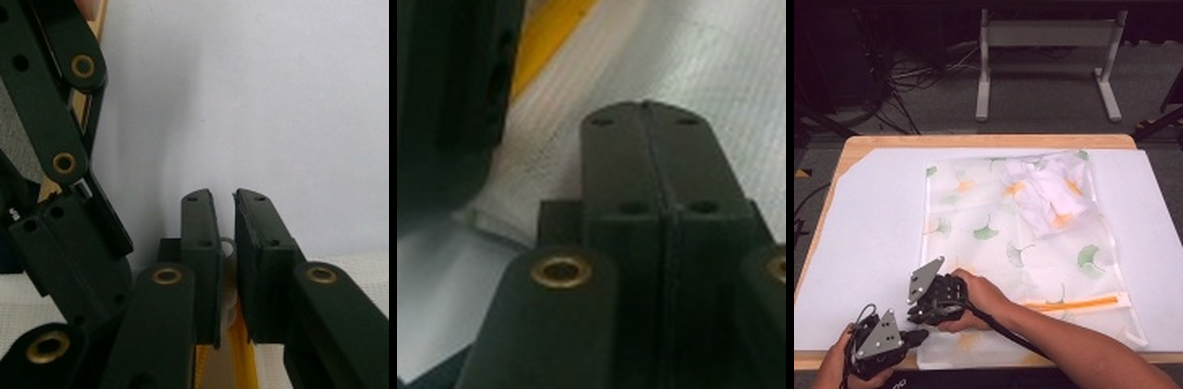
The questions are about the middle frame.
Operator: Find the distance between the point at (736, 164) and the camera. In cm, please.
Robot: 11.7 cm
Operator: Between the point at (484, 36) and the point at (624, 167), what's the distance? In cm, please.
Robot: 2.4 cm
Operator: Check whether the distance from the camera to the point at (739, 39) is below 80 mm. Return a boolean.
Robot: false
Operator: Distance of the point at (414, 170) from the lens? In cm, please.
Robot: 8.5 cm
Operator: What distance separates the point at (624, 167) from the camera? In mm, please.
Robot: 74 mm
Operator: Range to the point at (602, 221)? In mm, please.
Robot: 63 mm
